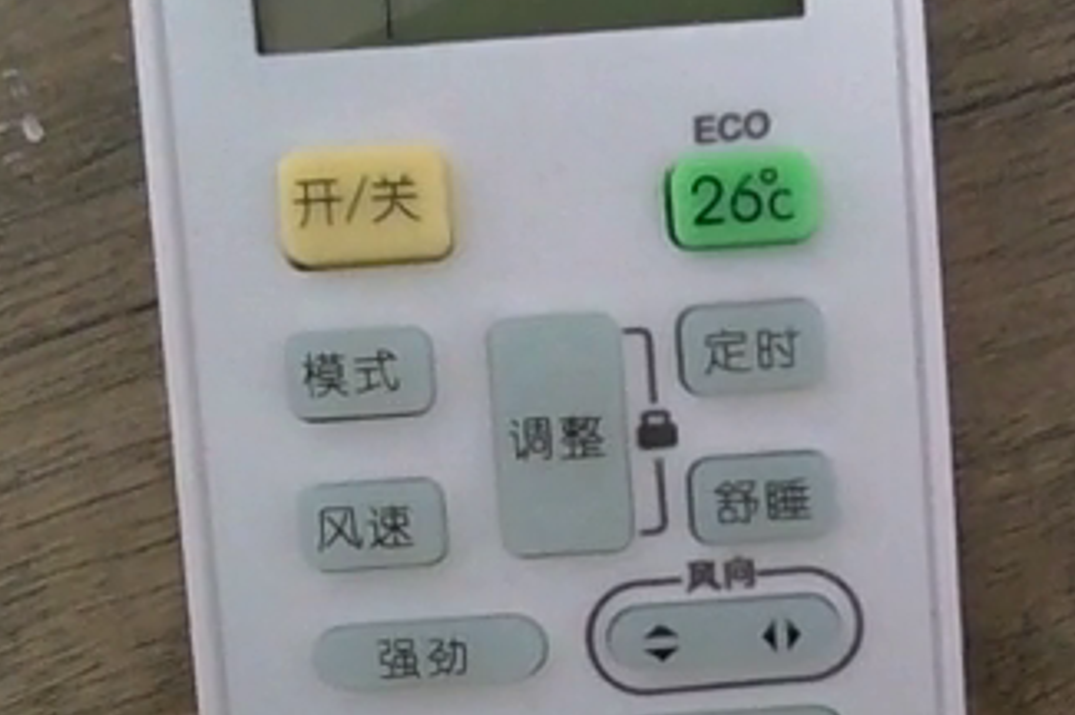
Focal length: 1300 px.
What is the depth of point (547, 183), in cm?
8.9
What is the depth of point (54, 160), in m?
0.106
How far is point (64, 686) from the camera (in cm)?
10.9
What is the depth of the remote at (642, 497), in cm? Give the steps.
Actual size ≈ 5.4 cm
Edge pixels: (184, 529), (949, 477)
Size in pixels = sqrt((949 - 184)^2 + (529 - 477)^2) = 767 px
Depth = focal length * actual size / size in pixels = 1300 * 5.4 / 767 = 9.2 cm
